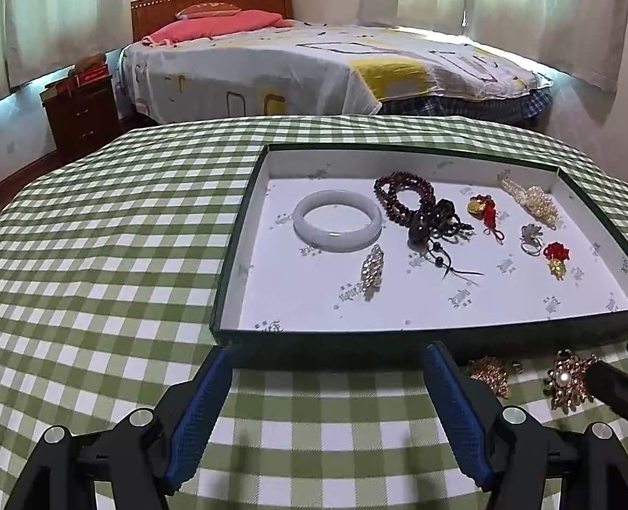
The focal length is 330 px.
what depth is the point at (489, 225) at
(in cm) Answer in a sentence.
The distance from the camera to the point at (489, 225) is 25.9 centimetres.
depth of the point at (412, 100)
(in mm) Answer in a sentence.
The point at (412, 100) has a depth from the camera of 636 millimetres.
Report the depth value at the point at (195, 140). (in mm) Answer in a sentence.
The distance between the lens and the point at (195, 140) is 404 millimetres.
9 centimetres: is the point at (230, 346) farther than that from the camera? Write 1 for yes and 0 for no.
1
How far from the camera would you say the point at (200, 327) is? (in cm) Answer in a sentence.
From the lens, the point at (200, 327) is about 18.9 centimetres away.
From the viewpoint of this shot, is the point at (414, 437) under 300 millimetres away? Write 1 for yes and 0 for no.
1
